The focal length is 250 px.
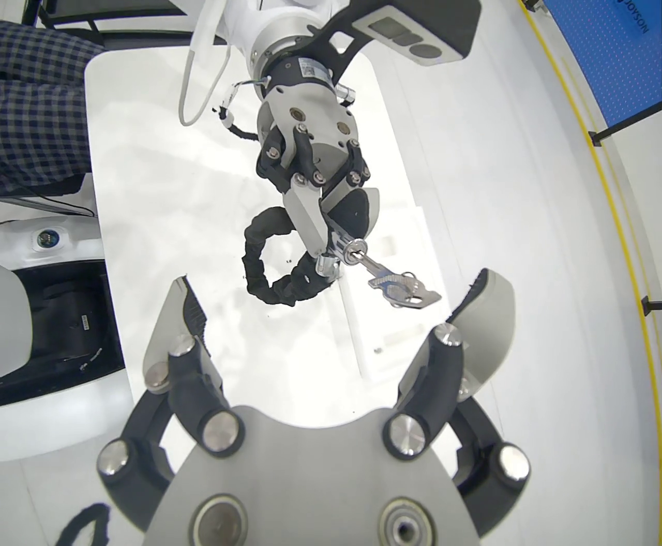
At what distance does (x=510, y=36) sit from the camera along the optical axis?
184.0 cm

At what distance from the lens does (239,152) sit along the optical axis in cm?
46.7

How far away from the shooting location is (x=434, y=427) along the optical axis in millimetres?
61

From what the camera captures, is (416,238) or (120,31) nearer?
(416,238)

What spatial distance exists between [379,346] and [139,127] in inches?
23.09

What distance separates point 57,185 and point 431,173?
1.503 metres

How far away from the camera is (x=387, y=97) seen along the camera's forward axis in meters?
1.356

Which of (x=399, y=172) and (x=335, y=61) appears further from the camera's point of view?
(x=399, y=172)

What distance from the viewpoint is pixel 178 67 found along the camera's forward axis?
45.6 centimetres

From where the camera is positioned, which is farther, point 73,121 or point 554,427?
point 554,427

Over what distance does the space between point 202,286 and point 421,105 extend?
160.1cm

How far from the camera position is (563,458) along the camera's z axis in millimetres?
1334

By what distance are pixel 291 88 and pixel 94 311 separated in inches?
32.49

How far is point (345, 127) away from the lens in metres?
0.197

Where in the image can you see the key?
(398, 286)

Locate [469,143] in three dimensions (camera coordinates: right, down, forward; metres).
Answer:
(0.917, -0.733, 1.480)

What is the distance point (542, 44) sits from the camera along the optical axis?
1955mm

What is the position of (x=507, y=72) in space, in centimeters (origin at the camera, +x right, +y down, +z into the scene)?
(141.1, -143.9, 172.1)
